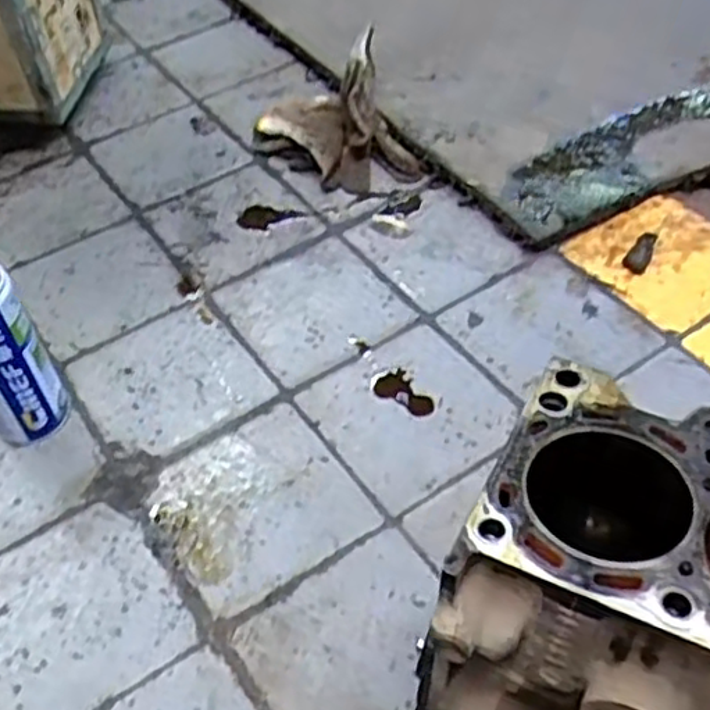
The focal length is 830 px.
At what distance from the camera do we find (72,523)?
0.65 m

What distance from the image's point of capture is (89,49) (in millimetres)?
1037

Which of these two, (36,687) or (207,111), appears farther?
(207,111)

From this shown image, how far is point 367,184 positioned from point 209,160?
7.40 inches

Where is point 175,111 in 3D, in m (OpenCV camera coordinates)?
(-0.221, -0.299, 1.024)

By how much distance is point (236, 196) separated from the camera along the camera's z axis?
912mm

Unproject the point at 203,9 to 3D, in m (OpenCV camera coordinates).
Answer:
(-0.213, -0.487, 1.174)

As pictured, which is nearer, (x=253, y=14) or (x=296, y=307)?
(x=296, y=307)

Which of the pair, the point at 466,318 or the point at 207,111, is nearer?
the point at 466,318

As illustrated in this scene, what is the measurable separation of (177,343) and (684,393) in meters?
0.45

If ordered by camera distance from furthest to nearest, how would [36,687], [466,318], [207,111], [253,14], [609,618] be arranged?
1. [253,14]
2. [207,111]
3. [466,318]
4. [36,687]
5. [609,618]

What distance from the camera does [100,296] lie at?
0.82 m

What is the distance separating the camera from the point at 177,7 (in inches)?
46.95

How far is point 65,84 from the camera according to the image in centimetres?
98.3

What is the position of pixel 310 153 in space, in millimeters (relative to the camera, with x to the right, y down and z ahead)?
(-49, -221, 916)

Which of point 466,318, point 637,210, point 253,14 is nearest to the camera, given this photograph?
point 466,318

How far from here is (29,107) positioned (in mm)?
964

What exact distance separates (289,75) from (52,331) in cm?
47.5

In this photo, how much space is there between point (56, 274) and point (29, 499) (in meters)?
0.27

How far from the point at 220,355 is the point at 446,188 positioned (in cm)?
31.4

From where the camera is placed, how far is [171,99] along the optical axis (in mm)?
1041

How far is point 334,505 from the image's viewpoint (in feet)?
2.13

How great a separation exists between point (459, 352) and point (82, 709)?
0.42 metres
